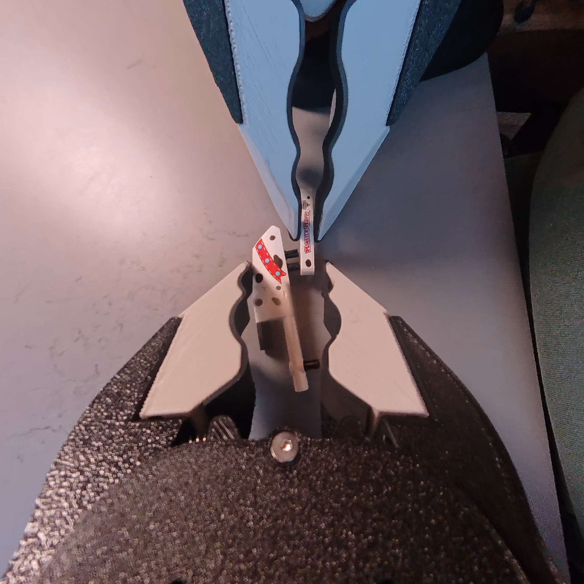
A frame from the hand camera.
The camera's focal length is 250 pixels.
<question>Measure how much further back the surface at (77, 137) is relative to the surface at (360, 159). Reply in plain English.</question>
<answer>Taking the surface at (360, 159) as the reference, the surface at (77, 137) is farther away by 6.5 cm.</answer>
<question>Measure how much further back the surface at (313, 212) is relative to the surface at (449, 477). Reply in plain English.</question>
<answer>Taking the surface at (449, 477) as the reference, the surface at (313, 212) is farther away by 9.9 cm.</answer>
<question>Measure how much further back the surface at (230, 217) is relative to the surface at (299, 222). Reply in plain English.</question>
<answer>Taking the surface at (299, 222) as the reference, the surface at (230, 217) is farther away by 2.9 cm.</answer>
<question>Quick check: how far is the surface at (299, 222) from the surface at (360, 159)? Reply in plain English.</question>
<answer>In the real scene, the surface at (299, 222) and the surface at (360, 159) are separated by 4.2 cm, point to point.</answer>
<question>Depth of the surface at (255, 354) from the viewer? Reply in plain English.</question>
<answer>The distance between the camera and the surface at (255, 354) comes out to 14.8 cm.</answer>
<question>how far is it the surface at (449, 477) to the surface at (230, 217)
Reply in plain English.</question>
<answer>The direct distance between the surface at (449, 477) and the surface at (230, 217) works out to 16.2 cm.</answer>
<question>How much distance lies between the surface at (77, 137) and the surface at (313, 212), point to point? Reply in plain English.</question>
<answer>The actual distance between the surface at (77, 137) and the surface at (313, 212) is close to 18.2 cm.</answer>
